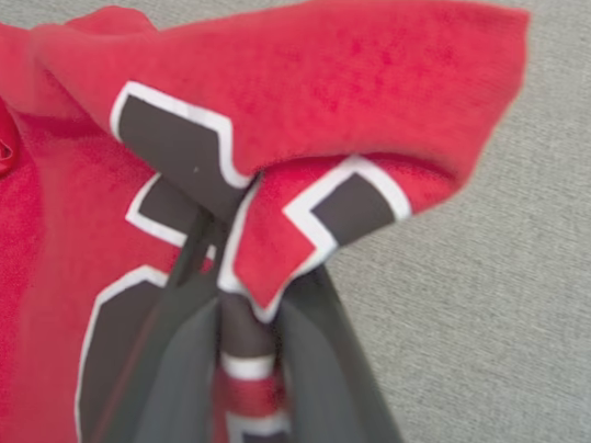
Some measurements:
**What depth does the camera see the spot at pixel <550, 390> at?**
Around 23.3 centimetres.

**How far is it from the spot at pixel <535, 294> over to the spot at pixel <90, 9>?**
Around 23.9 centimetres.

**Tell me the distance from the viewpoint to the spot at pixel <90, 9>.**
Around 24.4 centimetres.

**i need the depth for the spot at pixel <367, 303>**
Around 22.8 centimetres.

